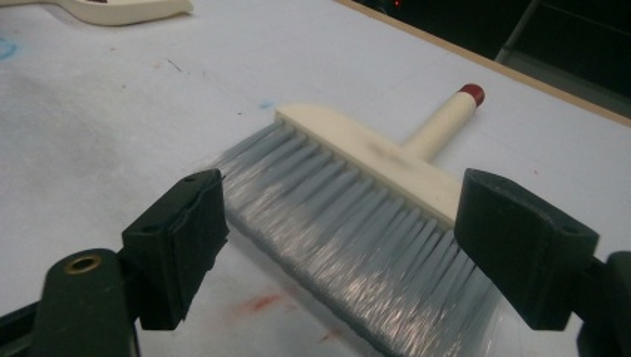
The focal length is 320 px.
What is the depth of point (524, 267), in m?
0.07
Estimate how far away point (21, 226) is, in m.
0.14
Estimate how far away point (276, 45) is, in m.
0.32
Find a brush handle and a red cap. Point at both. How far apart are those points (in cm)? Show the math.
Brush handle: pixel (441, 127), depth ≈ 23.0 cm
Red cap: pixel (472, 88), depth ≈ 27.1 cm
Offset in the image plane ≈ 5.8 cm
Depth offset = 27.1 − 23.0 = 4.1 cm
Distance = √(offset in the image plane² + depth offset²) = √(5.8² + 4.1²) = 7.1 cm
